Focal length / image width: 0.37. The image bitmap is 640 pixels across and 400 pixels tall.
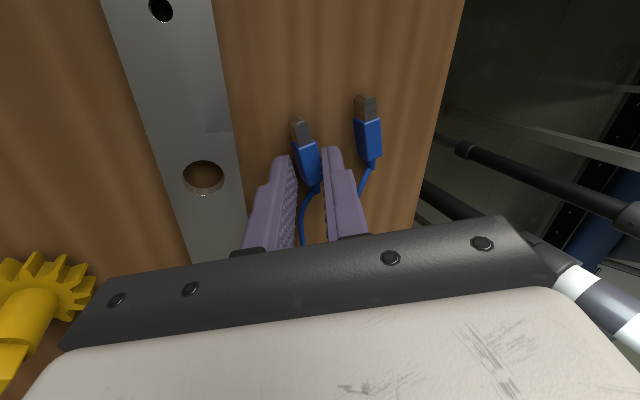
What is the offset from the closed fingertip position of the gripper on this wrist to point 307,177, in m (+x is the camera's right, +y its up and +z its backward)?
(-0.001, -0.007, 0.003)

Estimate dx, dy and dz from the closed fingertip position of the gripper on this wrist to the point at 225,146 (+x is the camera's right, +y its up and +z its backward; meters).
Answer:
(-0.040, 0.006, 0.025)

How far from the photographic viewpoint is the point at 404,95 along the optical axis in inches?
6.44

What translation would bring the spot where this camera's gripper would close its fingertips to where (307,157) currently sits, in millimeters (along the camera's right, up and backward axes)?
(0, 3, 10)

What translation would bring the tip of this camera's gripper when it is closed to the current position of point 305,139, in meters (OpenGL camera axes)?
(-0.001, 0.012, 0.014)

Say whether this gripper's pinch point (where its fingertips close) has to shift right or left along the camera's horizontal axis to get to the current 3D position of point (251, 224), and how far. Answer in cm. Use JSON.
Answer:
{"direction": "left", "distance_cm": 2.0}

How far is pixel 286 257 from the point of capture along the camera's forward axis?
0.07m

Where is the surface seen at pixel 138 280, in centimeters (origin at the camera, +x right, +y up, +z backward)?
(-5.0, -2.2, -7.0)

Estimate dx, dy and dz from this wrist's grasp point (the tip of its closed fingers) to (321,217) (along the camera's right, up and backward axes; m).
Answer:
(0.008, -0.033, -0.036)

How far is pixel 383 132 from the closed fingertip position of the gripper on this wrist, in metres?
0.06

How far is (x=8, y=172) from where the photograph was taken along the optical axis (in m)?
0.10

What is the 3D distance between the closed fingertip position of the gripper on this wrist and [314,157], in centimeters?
1.0

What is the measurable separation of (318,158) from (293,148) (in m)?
0.01

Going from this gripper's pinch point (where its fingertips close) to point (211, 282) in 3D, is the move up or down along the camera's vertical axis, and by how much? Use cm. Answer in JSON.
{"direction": "down", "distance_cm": 4.1}

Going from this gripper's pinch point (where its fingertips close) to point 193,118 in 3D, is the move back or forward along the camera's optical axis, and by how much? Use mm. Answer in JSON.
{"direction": "back", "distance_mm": 36}

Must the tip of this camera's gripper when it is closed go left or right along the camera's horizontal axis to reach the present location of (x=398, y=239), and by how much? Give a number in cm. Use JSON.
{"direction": "right", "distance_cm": 2.6}

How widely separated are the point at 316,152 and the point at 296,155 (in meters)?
0.01

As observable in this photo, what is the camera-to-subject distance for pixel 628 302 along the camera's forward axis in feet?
0.90

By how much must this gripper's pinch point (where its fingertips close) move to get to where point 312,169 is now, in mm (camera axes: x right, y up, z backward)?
(2, -3, 5)

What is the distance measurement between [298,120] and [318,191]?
0.155 ft
